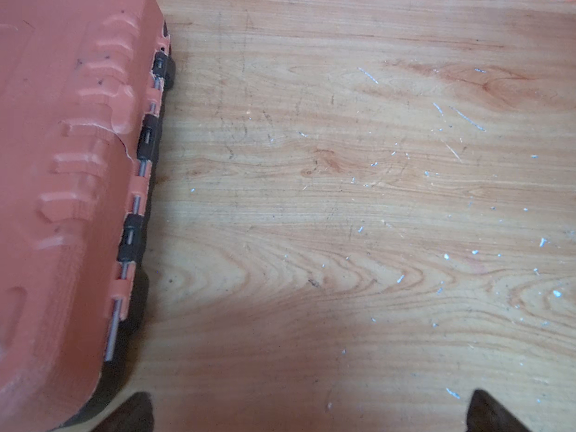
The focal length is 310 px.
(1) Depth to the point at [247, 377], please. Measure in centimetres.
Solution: 15.1 centimetres
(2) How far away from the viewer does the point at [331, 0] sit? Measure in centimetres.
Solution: 33.3 centimetres
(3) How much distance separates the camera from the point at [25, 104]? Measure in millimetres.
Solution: 167 millimetres
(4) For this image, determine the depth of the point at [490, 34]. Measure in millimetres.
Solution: 301 millimetres
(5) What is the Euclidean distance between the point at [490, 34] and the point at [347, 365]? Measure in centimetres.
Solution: 32.8 centimetres
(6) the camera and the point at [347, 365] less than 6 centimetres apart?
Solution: no
